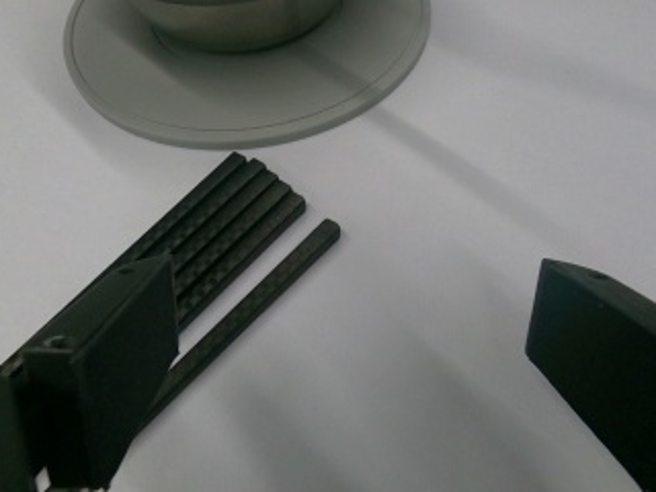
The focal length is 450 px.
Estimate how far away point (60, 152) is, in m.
0.166
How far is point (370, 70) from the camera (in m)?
0.174
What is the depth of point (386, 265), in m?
0.137
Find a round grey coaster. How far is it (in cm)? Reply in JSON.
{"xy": [199, 99], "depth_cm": 17.0}
